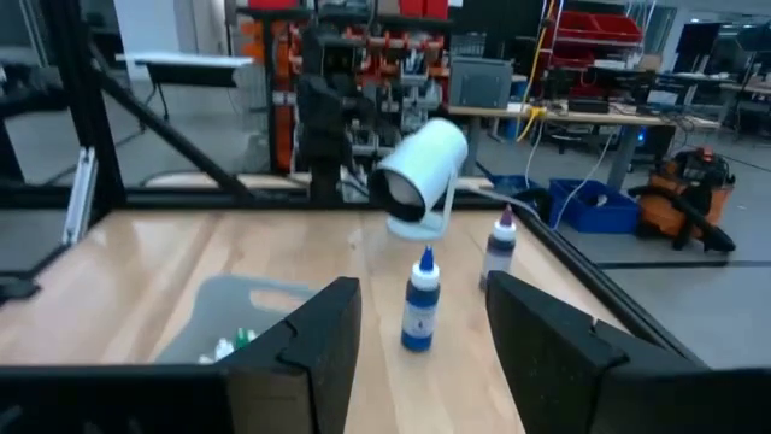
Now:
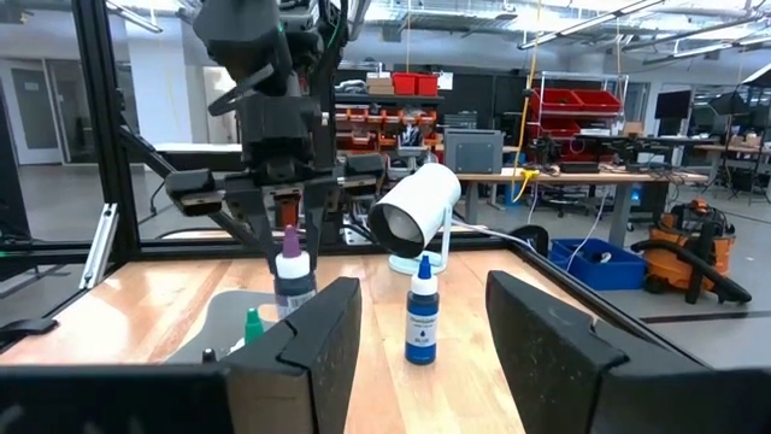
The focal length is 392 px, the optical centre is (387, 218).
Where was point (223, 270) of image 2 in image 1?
[214, 225]
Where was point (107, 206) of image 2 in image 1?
[84, 151]
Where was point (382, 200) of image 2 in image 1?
[384, 163]
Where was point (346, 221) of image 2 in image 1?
[343, 174]
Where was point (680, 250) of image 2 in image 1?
[676, 198]
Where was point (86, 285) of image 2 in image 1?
[69, 239]
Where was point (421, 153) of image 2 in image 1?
[424, 83]
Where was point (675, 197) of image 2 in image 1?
[681, 141]
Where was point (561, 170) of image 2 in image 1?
[570, 108]
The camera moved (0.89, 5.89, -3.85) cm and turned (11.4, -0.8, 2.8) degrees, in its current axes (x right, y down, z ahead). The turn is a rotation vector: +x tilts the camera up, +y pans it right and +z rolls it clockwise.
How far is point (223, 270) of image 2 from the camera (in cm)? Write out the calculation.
Match in image 1: (214, 225)
Lens distortion: small
With the camera's turn undone = (214, 225) rotated by (-11.4, 0.8, -2.8) degrees = (219, 313)
Parallax in y = 313 − 270 = 43 px
Pixels from centre = 313 − 218 = 95 px
Depth = (focal length × move down − pixels from centre × move ahead) / parallax = (392 × 5.89 − 95 × (-3.85)) / 43 = (2308.88 − (-365.75)) / 43 = 2674.63 / 43 = 62.2 cm
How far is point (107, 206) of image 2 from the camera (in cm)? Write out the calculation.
Match in image 1: (84, 151)
Lens distortion: small
With the camera's turn undone = (84, 151) rotated by (-11.4, 0.8, -2.8) degrees = (95, 244)
Parallax in y = 244 − 206 = 38 px
Pixels from centre = 244 − 218 = 26 px
Depth = (focal length × move down − pixels from centre × move ahead) / parallax = (392 × 5.89 − 26 × (-3.85)) / 38 = (2308.88 − (-100.1)) / 38 = 2408.98 / 38 = 63.4 cm
